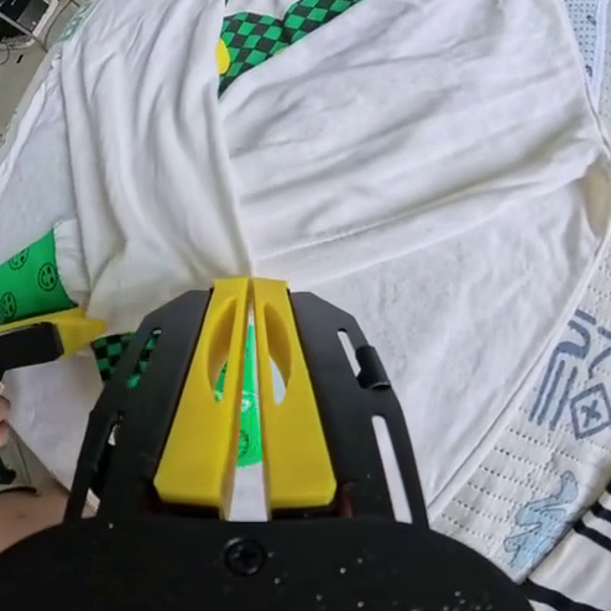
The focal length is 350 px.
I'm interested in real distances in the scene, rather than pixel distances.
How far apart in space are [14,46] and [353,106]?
217.6cm

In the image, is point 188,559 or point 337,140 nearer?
point 188,559

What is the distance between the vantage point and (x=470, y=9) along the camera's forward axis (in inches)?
6.67

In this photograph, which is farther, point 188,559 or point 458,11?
point 458,11

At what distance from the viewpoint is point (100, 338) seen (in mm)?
208

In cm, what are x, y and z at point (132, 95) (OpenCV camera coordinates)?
(-13.6, -17.2, 23.0)

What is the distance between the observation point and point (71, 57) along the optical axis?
27.4 cm

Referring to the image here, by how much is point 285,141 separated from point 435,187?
94 millimetres

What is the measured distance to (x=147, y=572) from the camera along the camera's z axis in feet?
0.13

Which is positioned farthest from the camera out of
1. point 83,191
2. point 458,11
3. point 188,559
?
point 83,191

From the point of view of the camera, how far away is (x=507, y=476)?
18.4 cm

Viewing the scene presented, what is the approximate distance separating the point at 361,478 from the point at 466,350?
0.15 m

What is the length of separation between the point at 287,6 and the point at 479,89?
161 millimetres

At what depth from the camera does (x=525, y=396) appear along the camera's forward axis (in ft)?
0.61

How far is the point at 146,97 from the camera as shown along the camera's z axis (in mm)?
225

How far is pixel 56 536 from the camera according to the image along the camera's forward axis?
41mm

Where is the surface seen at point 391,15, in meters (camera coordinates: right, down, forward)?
(0.065, -0.190, 0.183)

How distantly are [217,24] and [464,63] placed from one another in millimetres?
200

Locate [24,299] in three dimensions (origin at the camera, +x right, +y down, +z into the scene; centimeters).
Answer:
(-23.5, -0.2, 23.2)

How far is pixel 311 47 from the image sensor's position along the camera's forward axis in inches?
7.91

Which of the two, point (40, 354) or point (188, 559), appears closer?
point (188, 559)

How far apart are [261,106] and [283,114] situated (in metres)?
0.02

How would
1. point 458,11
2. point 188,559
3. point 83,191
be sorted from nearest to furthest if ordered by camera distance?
point 188,559, point 458,11, point 83,191
